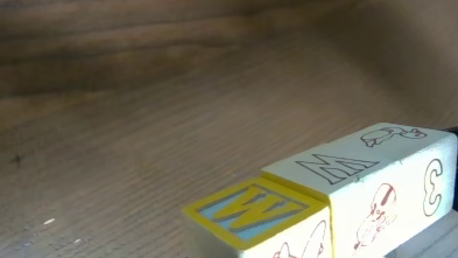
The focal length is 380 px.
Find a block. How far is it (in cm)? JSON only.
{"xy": [378, 173], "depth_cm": 10.5}
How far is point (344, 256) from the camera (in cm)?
10.2
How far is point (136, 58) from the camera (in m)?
0.228
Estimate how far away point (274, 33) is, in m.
0.286
